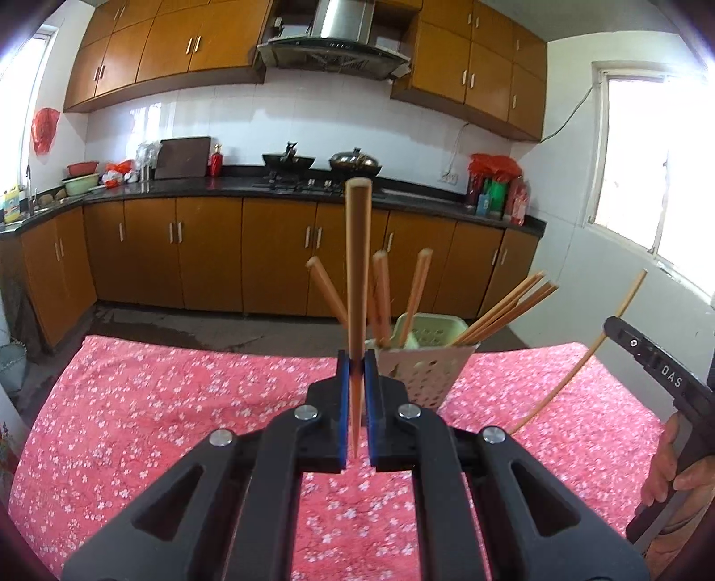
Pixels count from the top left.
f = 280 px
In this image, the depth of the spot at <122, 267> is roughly 1.2 m.
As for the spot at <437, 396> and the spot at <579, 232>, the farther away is the spot at <579, 232>.
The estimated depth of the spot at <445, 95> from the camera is 1.3 m.
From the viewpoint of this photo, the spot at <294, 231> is 1.4 m away.
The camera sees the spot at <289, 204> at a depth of 1.3 m.
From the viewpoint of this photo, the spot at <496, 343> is 1.7 m away.
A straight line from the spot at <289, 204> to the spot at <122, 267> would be 1.1 m long.
